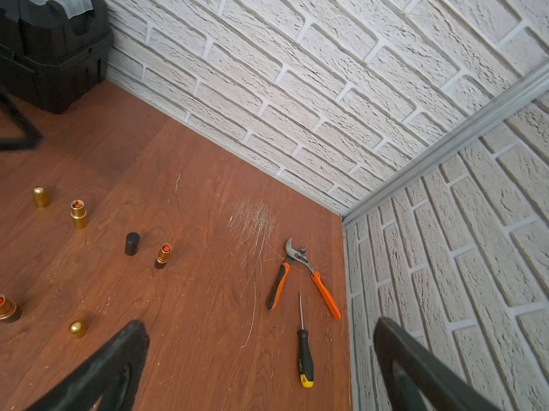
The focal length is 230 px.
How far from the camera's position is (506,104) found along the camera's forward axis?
0.478 meters

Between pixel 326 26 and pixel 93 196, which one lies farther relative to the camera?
pixel 326 26

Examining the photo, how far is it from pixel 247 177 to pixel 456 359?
0.544 m

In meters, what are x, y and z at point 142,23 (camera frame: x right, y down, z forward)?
(-0.304, -0.390, 0.510)

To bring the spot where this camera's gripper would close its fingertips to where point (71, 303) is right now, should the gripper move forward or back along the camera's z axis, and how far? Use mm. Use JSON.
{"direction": "forward", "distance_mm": 226}

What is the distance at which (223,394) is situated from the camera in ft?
1.223

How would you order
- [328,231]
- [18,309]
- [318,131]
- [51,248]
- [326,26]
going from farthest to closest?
[328,231] > [318,131] > [326,26] > [51,248] > [18,309]

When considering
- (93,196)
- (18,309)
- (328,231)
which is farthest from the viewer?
(328,231)

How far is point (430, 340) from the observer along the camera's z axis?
411mm

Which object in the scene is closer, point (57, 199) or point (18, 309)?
point (18, 309)

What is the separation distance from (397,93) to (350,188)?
282 mm

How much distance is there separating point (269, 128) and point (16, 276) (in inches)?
22.23

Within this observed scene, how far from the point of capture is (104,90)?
21.46 inches

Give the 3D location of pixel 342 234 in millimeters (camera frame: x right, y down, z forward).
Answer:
(215, 85, 751)

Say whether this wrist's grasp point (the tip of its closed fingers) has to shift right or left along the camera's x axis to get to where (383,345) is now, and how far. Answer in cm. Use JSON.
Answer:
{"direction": "right", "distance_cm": 4.6}

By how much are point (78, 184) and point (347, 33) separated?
58.8cm

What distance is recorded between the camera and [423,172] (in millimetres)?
606

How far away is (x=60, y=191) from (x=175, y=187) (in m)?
0.197

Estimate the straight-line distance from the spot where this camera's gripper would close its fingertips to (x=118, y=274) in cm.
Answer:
38.0

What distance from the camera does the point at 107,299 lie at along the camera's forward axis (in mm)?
347

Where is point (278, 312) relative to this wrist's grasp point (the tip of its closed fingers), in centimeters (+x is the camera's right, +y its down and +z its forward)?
(1.1, 16.3, 40.2)

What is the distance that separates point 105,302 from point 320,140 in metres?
0.579

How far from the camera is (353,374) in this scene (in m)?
0.508

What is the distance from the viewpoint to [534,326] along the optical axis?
0.319 meters

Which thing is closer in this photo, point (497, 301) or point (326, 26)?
point (497, 301)

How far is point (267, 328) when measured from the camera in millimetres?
467

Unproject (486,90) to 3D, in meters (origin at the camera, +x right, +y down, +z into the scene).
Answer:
(0.440, -0.223, 0.500)
